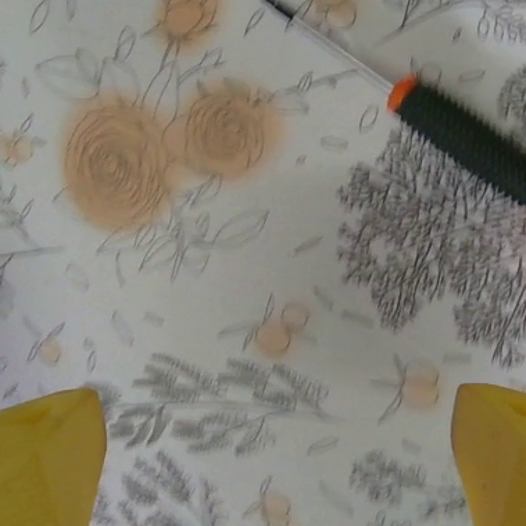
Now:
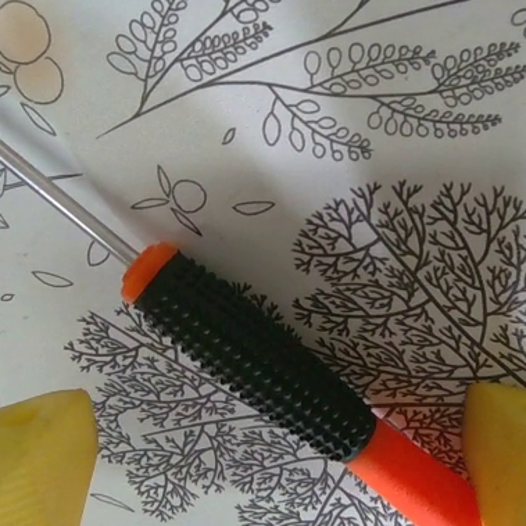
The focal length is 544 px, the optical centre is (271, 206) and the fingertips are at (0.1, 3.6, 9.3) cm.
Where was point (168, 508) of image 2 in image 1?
[401, 316]
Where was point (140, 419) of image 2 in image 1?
[386, 241]
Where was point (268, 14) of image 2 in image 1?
out of view
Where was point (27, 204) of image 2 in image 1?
[323, 93]
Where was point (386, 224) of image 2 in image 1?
out of view
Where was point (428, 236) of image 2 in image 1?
out of view
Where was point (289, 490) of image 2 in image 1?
[493, 287]
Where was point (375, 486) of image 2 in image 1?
out of view
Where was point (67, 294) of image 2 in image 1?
[342, 153]
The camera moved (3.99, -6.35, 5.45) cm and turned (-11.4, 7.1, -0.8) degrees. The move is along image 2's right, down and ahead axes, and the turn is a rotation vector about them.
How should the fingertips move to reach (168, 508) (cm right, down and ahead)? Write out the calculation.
Same point in image 1: (401, 316)
Lens distortion: small
Without the rotation = (401, 316) rotated by (11.4, -7.1, 0.8) degrees = (329, 206)
Shift in y = 206 − 508 = -302 px
Pixels from centre = 206 − 206 = 0 px
Depth = (focal length × move down − pixels from centre × move ahead) / shift = (544 × (-6.35) − 0 × 5.45) / (-302) = (-3454.4 − 0) / (-302) = -3454.4 / (-302) = 11.4 cm
Right of the camera = (x − centre x) × depth / focal length = (168 − 271) × 11.4 / 544 = -2.2 cm
Down from the camera = (y − centre y) × depth / focal length = (508 − 206) × 11.4 / 544 = 6.3 cm
Offset = (right, down, depth) − fingertips = (-2.2, 6.3, 11.4) − (0.1, 3.6, 9.3) = (-2.3, 2.7, 2.1) cm
Is that point where the fingertips would close? no
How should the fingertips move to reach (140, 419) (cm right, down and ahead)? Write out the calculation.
Same point in image 1: (386, 241)
Lens distortion: small
Without the rotation = (386, 241) rotated by (11.4, -7.1, 0.8) degrees = (318, 134)
Shift in y = 134 − 419 = -285 px
Pixels from centre = 134 − 206 = -72 px
Depth = (focal length × move down − pixels from centre × move ahead) / shift = (544 × (-6.35) − (-72) × 5.45) / (-285) = (-3454.4 − (-392.4)) / (-285) = -3062 / (-285) = 10.7 cm
Right of the camera = (x − centre x) × depth / focal length = (140 − 271) × 10.7 / 544 = -2.6 cm
Down from the camera = (y − centre y) × depth / focal length = (419 − 206) × 10.7 / 544 = 4.2 cm
Offset = (right, down, depth) − fingertips = (-2.6, 4.2, 10.7) − (0.1, 3.6, 9.3) = (-2.7, 0.6, 1.4) cm
Is that point where the fingertips would close? maybe
